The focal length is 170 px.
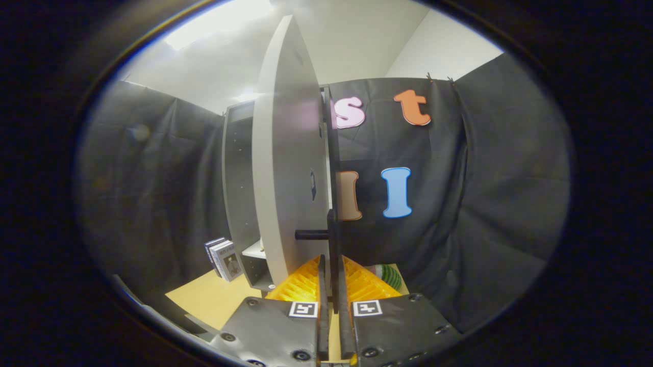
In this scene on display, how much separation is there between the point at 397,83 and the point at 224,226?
1.560m

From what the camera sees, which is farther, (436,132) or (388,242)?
(388,242)

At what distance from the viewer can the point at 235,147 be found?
530mm

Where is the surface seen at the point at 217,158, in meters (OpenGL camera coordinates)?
(-0.842, 0.266, -1.010)

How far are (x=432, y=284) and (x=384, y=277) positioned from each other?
59.5 cm

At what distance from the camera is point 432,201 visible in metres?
0.762

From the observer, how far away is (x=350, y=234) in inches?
37.38

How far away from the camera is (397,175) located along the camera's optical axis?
0.816 meters

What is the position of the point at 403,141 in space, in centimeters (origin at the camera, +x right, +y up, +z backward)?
(37.8, 28.8, -78.0)

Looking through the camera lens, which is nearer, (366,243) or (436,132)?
(436,132)

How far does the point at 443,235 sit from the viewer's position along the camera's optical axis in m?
0.771

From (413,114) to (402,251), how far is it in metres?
0.889

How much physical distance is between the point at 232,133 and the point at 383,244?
97.4 centimetres

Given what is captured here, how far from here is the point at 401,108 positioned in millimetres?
750

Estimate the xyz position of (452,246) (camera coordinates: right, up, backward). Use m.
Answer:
(0.724, -0.384, -0.746)

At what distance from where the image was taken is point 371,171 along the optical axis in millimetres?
862

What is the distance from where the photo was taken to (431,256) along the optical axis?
817 mm

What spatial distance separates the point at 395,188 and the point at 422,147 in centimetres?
29.2

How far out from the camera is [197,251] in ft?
2.399

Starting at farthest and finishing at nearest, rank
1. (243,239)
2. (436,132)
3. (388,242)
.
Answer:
1. (388,242)
2. (436,132)
3. (243,239)

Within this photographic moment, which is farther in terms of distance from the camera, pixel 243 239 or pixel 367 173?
pixel 367 173

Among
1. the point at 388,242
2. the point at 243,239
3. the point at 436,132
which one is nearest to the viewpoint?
the point at 243,239

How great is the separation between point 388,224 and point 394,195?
7.29 inches
